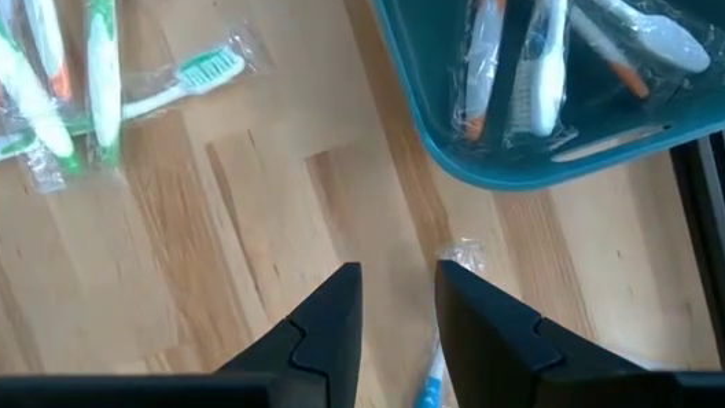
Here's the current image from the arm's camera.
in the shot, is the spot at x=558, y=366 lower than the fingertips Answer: Yes.
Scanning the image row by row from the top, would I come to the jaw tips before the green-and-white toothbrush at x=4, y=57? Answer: No.
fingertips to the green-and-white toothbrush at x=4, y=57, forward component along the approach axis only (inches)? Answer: 4.5 in.
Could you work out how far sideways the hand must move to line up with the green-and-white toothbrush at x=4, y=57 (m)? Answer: Left: 0.173 m.
